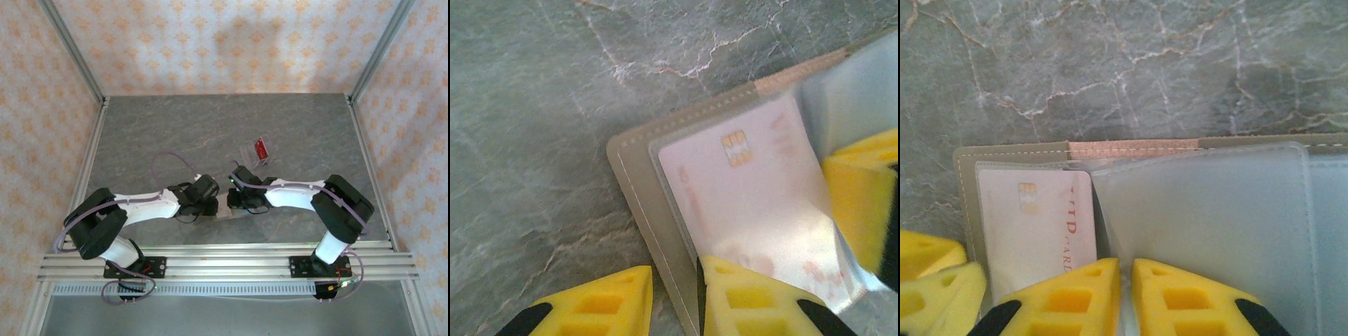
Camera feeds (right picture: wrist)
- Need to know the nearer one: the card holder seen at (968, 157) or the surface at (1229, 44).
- The surface at (1229, 44)
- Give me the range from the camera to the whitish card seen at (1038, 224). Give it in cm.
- 10.3 cm
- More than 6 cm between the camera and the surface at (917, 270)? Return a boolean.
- True
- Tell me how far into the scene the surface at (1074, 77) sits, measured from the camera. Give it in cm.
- 9.3 cm
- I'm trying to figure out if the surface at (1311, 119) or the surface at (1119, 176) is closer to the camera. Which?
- The surface at (1311, 119)
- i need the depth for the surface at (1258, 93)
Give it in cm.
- 7.1 cm
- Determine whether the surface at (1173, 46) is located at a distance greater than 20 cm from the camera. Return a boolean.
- False
